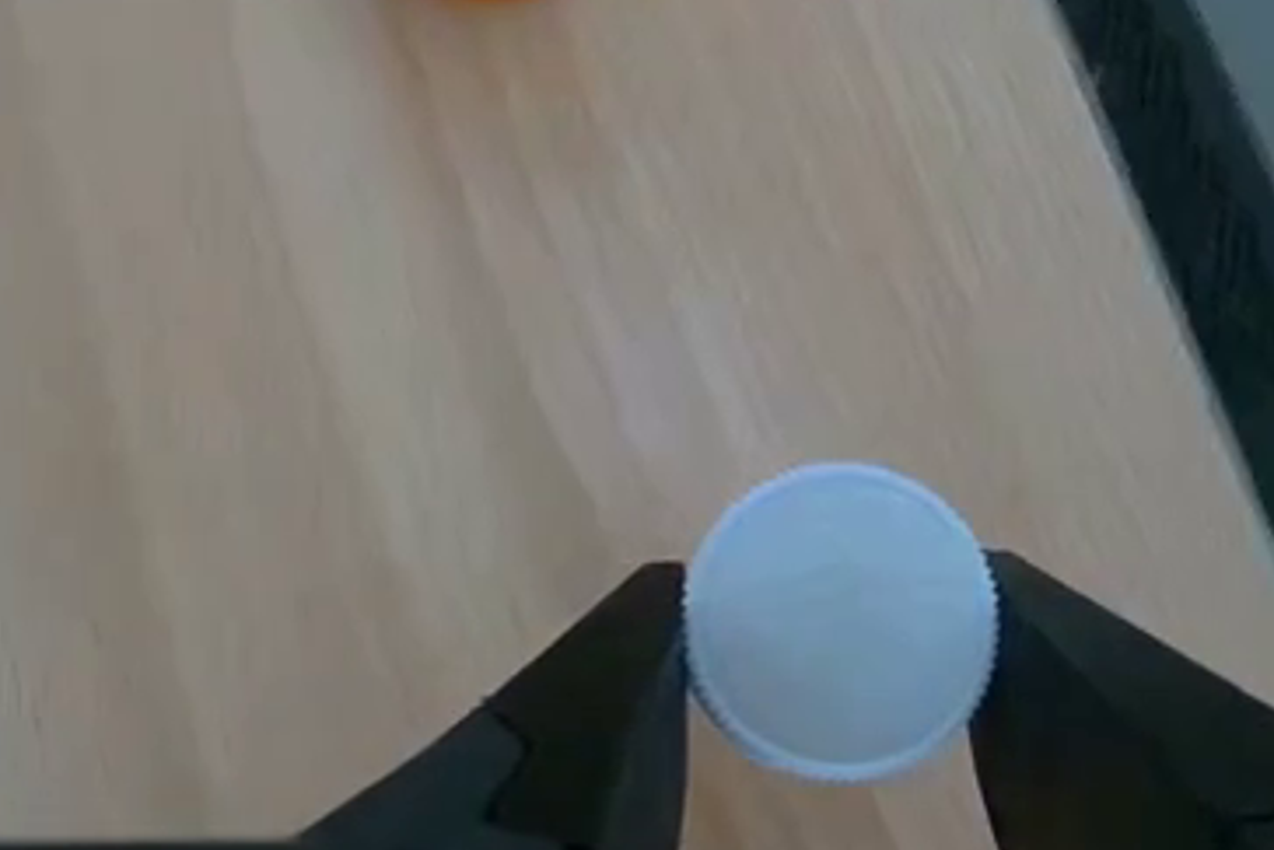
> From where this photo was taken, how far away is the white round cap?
around 9.4 centimetres
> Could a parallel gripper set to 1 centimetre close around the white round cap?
nope
